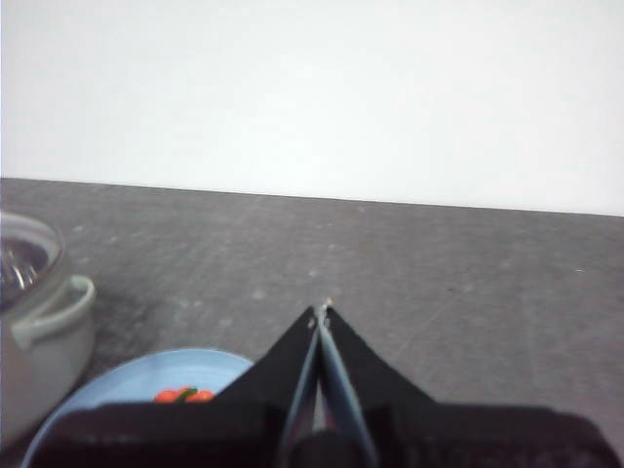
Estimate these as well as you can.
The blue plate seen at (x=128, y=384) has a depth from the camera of 41.0cm.
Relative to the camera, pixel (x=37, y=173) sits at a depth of 90.1cm.
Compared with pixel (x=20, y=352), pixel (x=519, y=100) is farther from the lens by 39.3cm.
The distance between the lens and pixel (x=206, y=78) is 77.7cm.
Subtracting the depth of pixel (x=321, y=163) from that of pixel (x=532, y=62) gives -12.7cm.
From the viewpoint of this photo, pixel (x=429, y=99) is 74.1cm away.
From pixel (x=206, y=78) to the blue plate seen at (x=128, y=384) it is 55.3cm.
